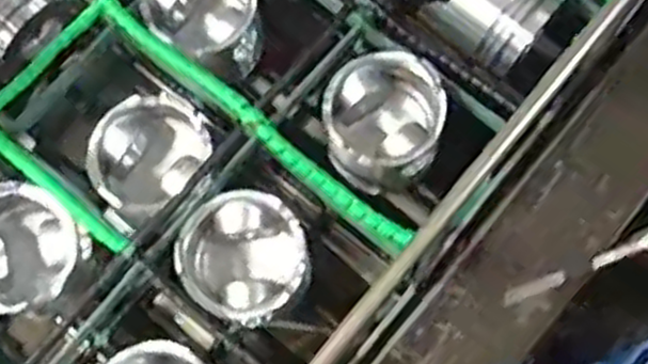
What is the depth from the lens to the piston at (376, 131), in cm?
66.7
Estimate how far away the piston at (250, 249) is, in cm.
61.3
